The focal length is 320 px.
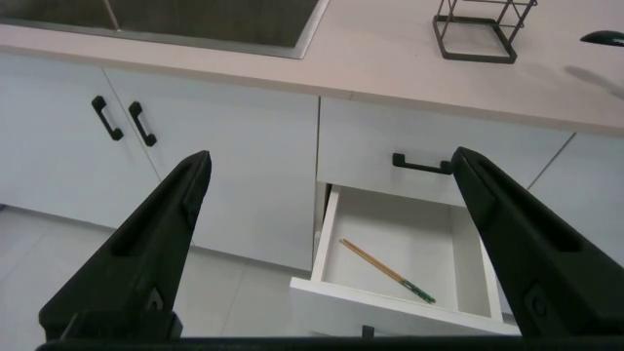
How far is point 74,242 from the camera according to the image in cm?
116.1

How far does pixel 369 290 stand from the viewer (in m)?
0.693

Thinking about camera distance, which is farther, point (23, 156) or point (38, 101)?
point (23, 156)

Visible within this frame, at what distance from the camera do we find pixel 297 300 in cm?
55.0

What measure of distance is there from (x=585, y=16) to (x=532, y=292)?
0.908 meters

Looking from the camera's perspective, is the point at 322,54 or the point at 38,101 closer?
the point at 322,54

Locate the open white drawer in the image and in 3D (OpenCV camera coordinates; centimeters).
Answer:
(409, 229), at (24.6, 12.5, 79.1)

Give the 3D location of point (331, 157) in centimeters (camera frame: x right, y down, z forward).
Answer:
(4.0, -4.1, 59.8)

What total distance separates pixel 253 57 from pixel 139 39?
0.217 meters

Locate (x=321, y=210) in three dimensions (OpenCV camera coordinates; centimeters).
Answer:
(2.4, 7.0, 72.9)

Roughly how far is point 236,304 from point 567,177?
91.3cm

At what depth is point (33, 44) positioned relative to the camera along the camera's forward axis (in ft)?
1.831

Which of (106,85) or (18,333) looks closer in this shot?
(106,85)

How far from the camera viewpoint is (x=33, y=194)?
101.8 cm

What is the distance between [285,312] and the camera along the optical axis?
1.000m

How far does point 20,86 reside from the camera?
64.6cm

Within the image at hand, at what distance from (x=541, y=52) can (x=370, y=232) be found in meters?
0.493

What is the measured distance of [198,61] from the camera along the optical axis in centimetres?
51.8
